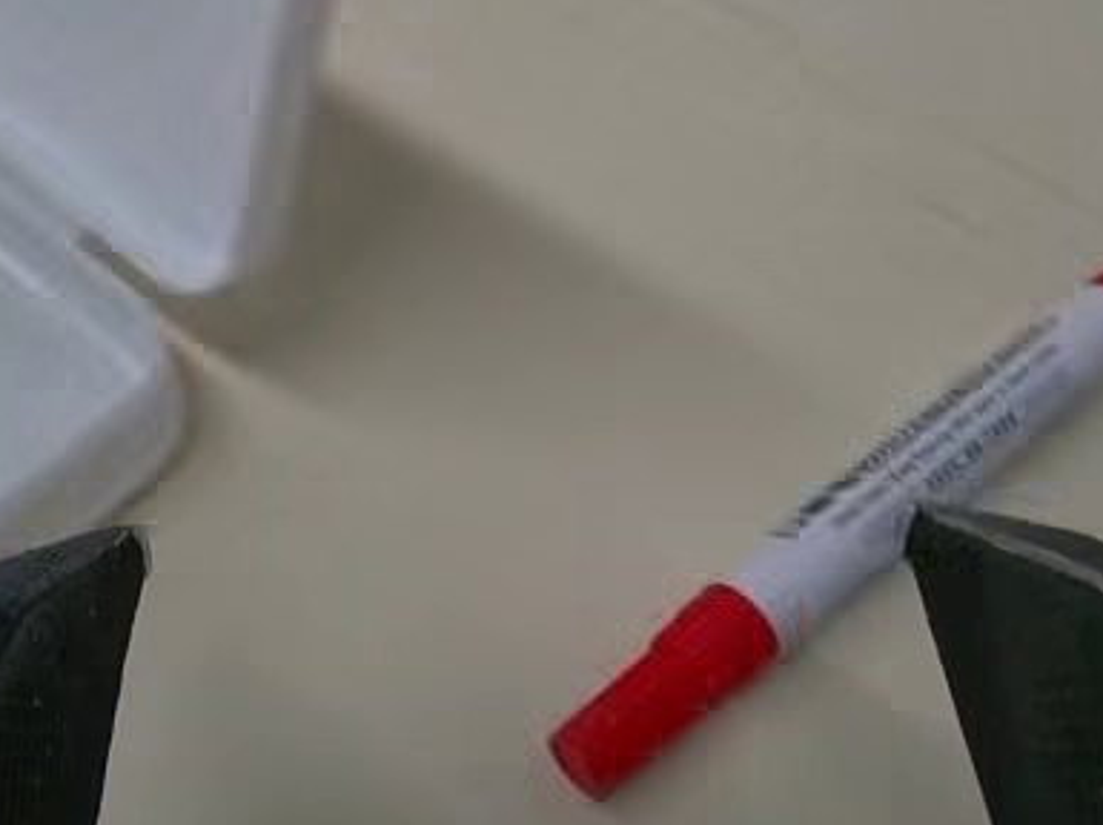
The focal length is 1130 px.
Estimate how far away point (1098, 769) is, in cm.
7.4
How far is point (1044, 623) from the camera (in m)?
0.08
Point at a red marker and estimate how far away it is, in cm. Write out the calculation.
Location: (964, 436)
Edges: (825, 488), (890, 564)
Span in the image = sqrt((890 - 825)^2 + (564 - 488)^2) = 100 px
Physical span: about 1.5 cm
Depth = focal length * physical span / span in the image = 1130 * 1.5 / 100 = 16.9 cm
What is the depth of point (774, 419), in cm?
19.1
